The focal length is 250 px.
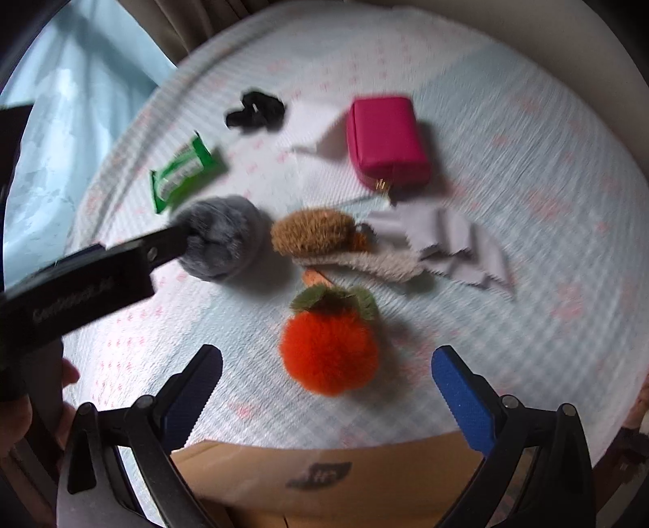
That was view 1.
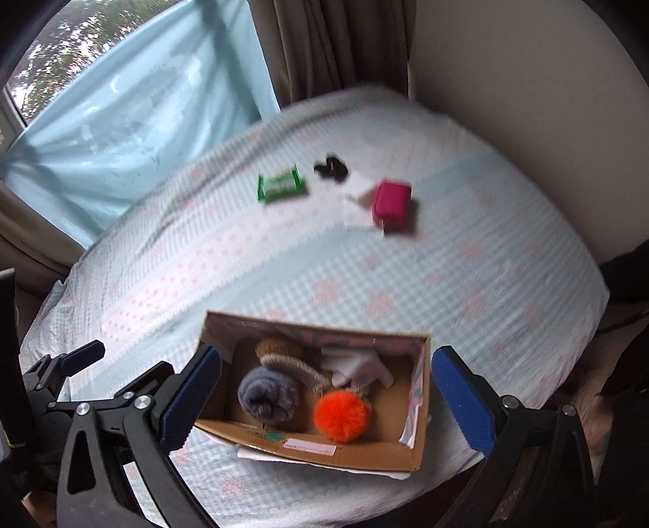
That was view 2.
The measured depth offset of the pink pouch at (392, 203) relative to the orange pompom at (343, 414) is 0.156 m.
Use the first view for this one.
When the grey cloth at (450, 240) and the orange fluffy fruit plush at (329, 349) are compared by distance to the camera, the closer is the orange fluffy fruit plush.
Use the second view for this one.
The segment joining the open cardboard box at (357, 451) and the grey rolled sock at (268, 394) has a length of 0.139 m.
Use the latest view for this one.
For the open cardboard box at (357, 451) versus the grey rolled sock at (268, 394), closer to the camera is the open cardboard box.
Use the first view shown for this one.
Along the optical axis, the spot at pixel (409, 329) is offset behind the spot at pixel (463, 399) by 0.118 m.
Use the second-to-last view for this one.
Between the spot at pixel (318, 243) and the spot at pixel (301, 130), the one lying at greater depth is the spot at pixel (301, 130).
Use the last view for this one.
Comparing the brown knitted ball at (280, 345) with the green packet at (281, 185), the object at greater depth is the green packet.
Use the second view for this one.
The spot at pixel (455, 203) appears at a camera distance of 0.459 m.
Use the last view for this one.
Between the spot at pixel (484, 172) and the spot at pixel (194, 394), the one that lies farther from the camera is the spot at pixel (484, 172).
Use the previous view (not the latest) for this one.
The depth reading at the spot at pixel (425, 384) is 0.182 m.
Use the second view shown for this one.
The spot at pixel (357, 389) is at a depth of 0.325 m.
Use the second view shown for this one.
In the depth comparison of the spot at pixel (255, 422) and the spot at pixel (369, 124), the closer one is the spot at pixel (255, 422).
